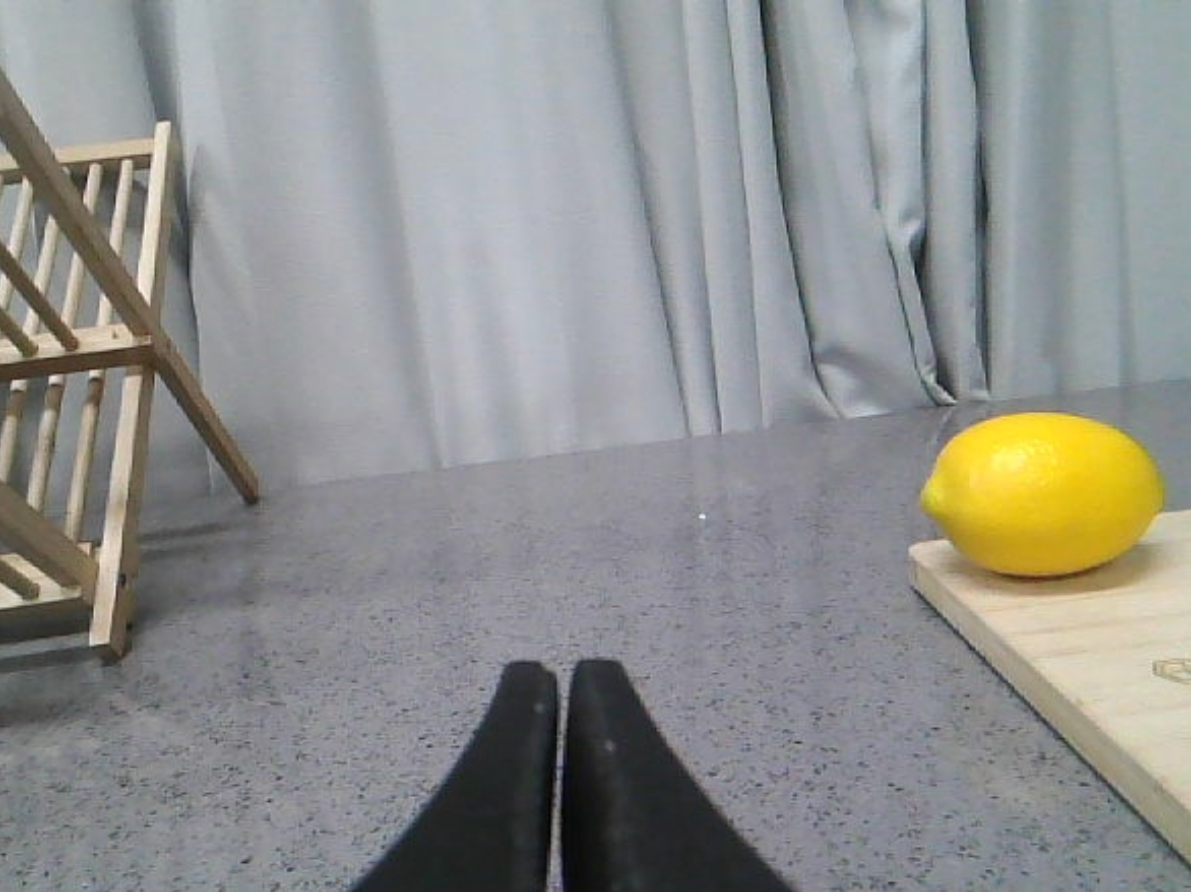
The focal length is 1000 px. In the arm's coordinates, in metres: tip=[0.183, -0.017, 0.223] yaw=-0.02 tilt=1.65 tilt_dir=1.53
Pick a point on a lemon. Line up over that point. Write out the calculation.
Lemon: at (1043, 492)
Going straight down, the gripper lands: below the image
Gap right in the image: about 0.171 m
Gap up in the image: about 0.247 m
Image right, in the arm's axes = (cos(yaw), sin(yaw)) = (cos(-0.02), sin(-0.02)) = (1.000, -0.020)
Image up, in the arm's axes = (-sin(yaw), cos(yaw)) = (0.020, 1.000)
Move = gap right * image right + gap up * image up = 0.171 * (1.000, -0.020) + 0.247 * (0.020, 1.000) = (0.176, 0.244) m
Goal = tip + move = (0.183, -0.017) + (0.176, 0.244) = (0.359, 0.227) m
Length of the move = sqrt(0.176^2 + 0.244^2) = 0.301 m
Lined up already (within 0.02 m)? 0.301 >= 0.02, so no
